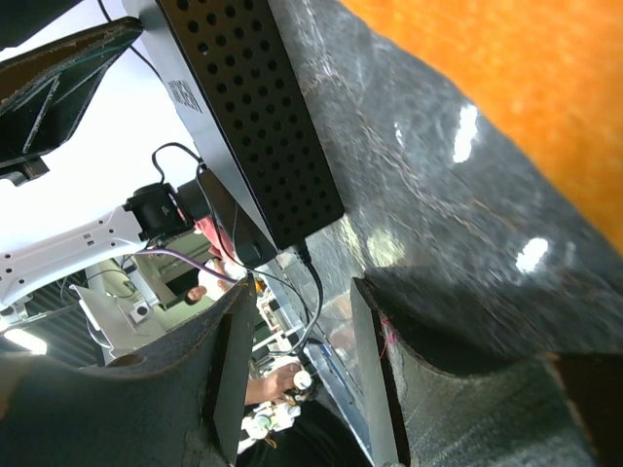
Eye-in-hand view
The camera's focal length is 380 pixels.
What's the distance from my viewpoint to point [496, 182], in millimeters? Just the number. 55
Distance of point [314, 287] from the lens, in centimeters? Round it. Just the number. 28
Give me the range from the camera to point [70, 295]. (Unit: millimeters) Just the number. 928
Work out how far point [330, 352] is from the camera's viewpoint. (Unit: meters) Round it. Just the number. 0.42
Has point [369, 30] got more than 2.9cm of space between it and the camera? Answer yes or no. Yes.
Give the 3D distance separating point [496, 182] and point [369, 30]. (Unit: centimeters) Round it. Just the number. 3
